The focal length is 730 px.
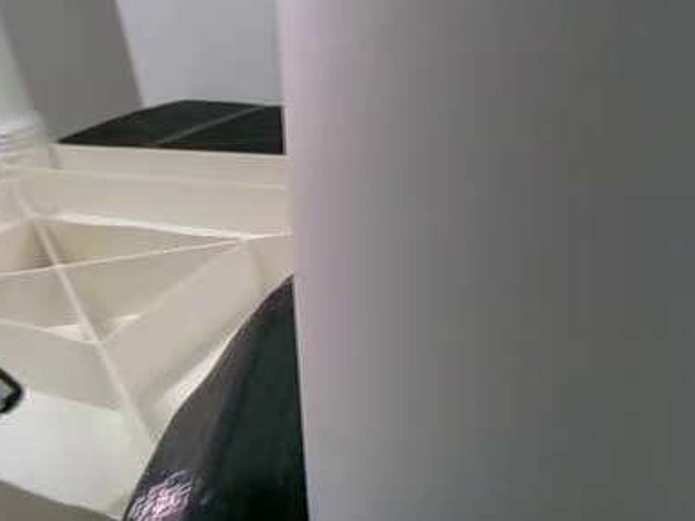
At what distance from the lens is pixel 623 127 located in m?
0.043

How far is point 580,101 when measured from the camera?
43 mm

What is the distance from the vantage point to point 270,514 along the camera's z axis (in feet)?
0.196

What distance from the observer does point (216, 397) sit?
0.216 feet

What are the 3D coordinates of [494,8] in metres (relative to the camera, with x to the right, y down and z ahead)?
(0.009, -0.015, 0.042)

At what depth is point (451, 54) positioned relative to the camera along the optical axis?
0.045 meters

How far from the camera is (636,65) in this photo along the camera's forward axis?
0.135 feet

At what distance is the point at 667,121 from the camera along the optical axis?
4.2cm

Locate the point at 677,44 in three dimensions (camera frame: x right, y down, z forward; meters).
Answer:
(0.019, -0.013, 0.040)

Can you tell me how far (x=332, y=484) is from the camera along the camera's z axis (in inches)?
2.31

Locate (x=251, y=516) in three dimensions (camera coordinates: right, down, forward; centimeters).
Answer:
(-0.7, 2.0, 5.9)

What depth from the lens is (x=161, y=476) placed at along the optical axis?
0.061m
